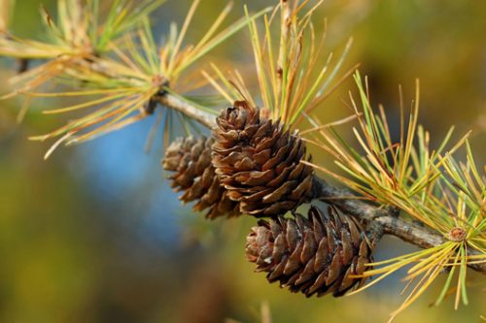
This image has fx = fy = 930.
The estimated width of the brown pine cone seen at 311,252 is two centimetres.
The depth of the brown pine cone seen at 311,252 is twenty-one centimetres.
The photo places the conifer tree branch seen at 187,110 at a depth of twenty-five centimetres.
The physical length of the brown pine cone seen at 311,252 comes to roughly three centimetres.
